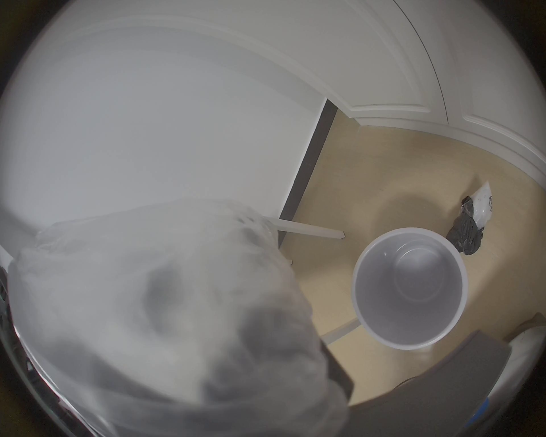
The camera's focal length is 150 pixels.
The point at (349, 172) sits 23 in from the camera.
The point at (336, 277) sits 23 in from the camera.
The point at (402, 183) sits 16 in from the camera.
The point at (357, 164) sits 22 in from the camera.
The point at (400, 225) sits 15 in from the camera.
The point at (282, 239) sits 38 in from the camera.
